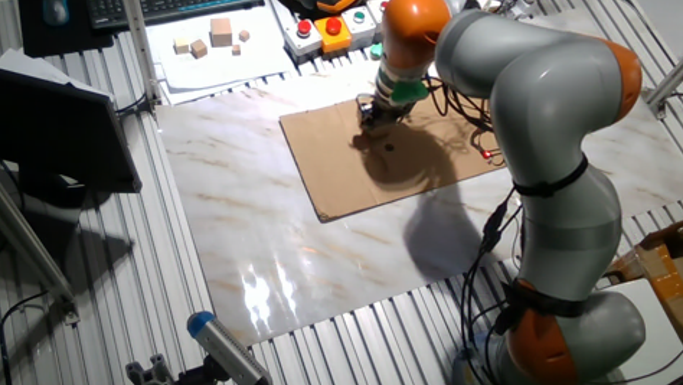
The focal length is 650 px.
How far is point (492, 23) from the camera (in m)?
1.009
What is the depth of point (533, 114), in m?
0.844
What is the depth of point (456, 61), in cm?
102.5
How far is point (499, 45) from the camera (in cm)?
98.7
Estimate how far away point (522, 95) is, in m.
0.846
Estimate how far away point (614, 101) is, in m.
0.864
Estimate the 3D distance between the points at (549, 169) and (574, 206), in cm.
6.9
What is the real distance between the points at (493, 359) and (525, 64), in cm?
56.3
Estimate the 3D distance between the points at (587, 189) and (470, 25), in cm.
31.8
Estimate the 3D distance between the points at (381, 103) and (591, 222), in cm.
62.5
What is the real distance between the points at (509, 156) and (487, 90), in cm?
15.9
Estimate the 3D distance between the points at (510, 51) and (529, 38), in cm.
3.2
